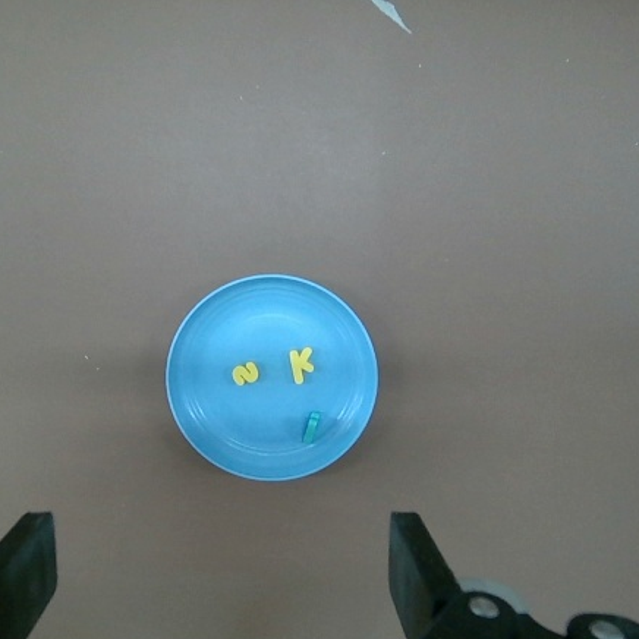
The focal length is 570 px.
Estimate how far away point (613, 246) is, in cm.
53.5
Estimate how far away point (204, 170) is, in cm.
53.7
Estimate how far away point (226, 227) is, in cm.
54.3
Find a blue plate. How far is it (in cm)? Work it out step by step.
Position in the image: (246, 427)
Edge pixels: (167, 378), (377, 378)
Size in pixels = 377 − 167 = 210 px
Physical size ≈ 19.7 cm
Depth = focal length × physical size / size in pixels = 570 × 19.7 / 210 = 53.5 cm
